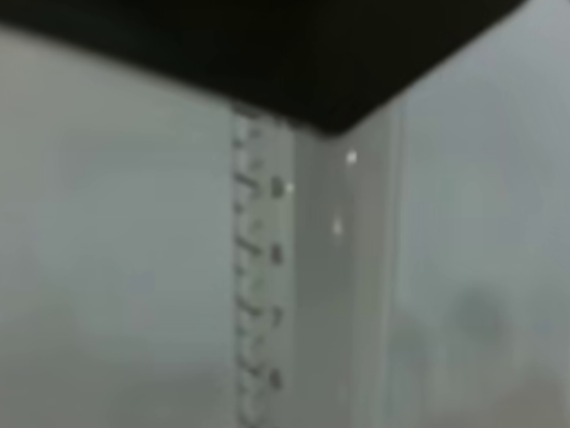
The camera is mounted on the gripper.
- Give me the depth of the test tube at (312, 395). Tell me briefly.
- Estimated at 11.5 centimeters.
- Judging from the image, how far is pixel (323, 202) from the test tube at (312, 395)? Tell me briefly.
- ~2.1 centimeters
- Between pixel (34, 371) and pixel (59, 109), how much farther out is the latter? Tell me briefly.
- Approximately 6.1 centimeters.
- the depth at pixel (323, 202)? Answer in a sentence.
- The camera is 11.1 centimeters from pixel (323, 202).
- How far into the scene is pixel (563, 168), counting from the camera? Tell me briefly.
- Roughly 46.2 centimeters from the viewpoint.
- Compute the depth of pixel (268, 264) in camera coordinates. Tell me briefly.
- 11.2 centimeters or so.
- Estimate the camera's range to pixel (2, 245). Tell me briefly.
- Approximately 34.2 centimeters.
